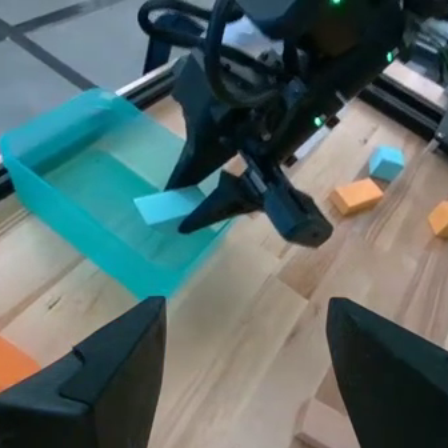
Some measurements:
The small orange block at pixel [355, 198] lies ahead of the gripper tips, along the gripper axis, by 0.38m.
To bring the tool in line with the small orange block at pixel [355, 198], nudge it right.
The side of the gripper that the teal bin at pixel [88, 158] is on is the left.
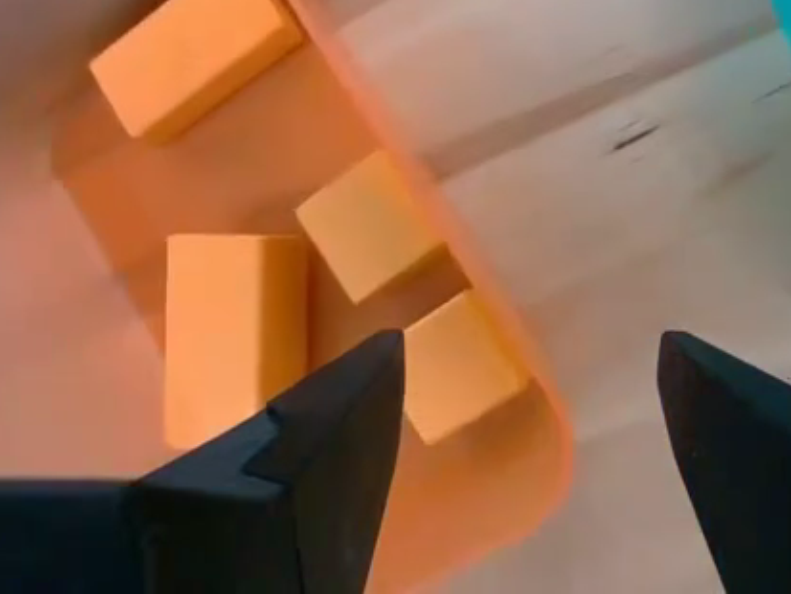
The orange block at pixel [223, 29] lies ahead of the gripper tips, along the gripper axis, by 0.10m.
To bring the tool in line with the orange block at pixel [223, 29], nudge it left.
The side of the gripper that the orange bin at pixel [31, 361] is on is the left.
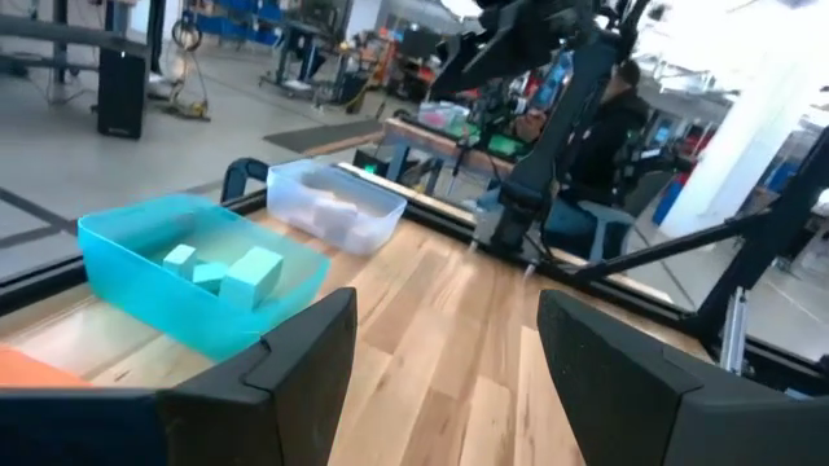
The orange block at pixel [23, 373] lies ahead of the gripper tips, along the gripper axis, by 0.08m.
To bring the tool in line with the orange block at pixel [23, 373], nudge it left.
The side of the gripper that the teal block at pixel [251, 277] is on is the left.
